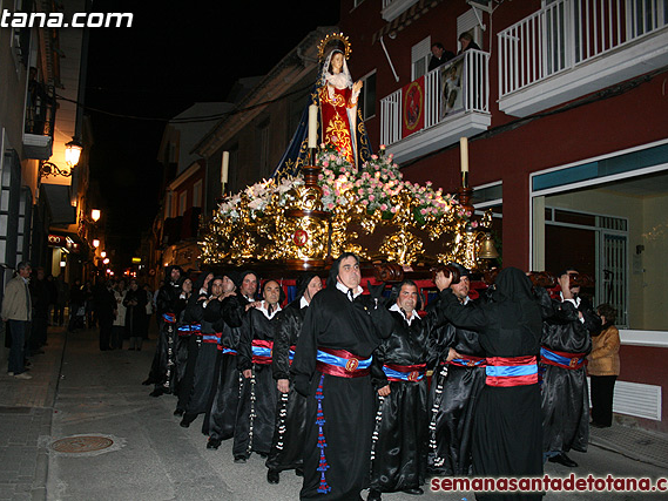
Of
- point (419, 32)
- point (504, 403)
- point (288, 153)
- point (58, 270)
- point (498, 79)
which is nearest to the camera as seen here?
point (504, 403)

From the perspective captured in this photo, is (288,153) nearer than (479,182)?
Yes

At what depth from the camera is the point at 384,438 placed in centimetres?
493

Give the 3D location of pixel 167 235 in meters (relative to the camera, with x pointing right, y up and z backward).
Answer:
(-8.73, 0.80, -29.71)

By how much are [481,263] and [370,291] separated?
2422mm

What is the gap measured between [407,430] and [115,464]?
115 inches

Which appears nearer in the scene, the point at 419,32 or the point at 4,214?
the point at 4,214

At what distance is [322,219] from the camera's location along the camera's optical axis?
6.24 metres

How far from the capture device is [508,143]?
9.89 m

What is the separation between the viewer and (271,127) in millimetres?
18596

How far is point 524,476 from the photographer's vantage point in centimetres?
426

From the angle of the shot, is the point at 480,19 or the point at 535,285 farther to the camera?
the point at 480,19

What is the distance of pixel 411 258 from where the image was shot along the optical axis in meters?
6.78

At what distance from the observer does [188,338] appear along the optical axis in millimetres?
8995

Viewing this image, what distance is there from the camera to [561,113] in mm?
8856

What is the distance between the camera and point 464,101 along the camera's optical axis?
9990 mm

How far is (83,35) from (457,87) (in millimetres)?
15588

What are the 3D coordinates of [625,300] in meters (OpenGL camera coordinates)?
(5.41, -0.94, -10.54)

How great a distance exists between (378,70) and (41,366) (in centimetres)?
995

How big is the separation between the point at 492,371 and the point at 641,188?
7.88 metres

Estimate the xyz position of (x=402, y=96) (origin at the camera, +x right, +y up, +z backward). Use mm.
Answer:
(1421, 3211, -11834)

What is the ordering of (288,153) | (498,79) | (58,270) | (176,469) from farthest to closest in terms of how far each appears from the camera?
1. (58,270)
2. (498,79)
3. (288,153)
4. (176,469)

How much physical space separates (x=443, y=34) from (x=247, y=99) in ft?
33.4
